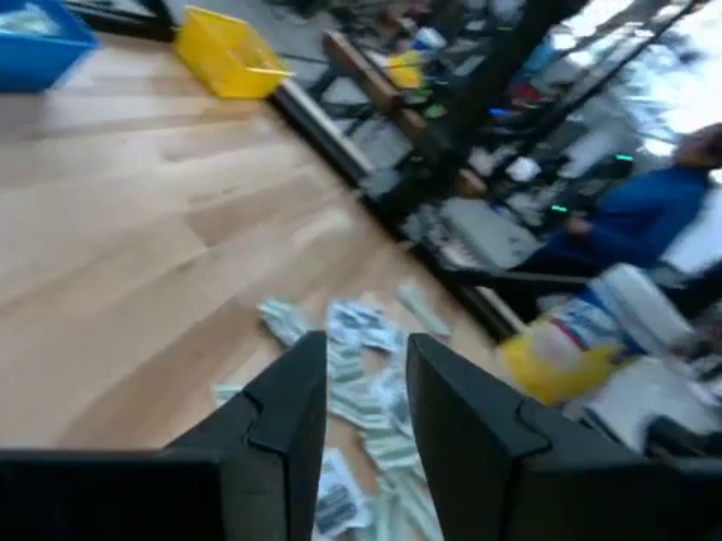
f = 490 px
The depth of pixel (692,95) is 407.7 centimeters.
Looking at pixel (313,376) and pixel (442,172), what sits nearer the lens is pixel (313,376).
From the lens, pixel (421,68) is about 203.6 centimeters away.
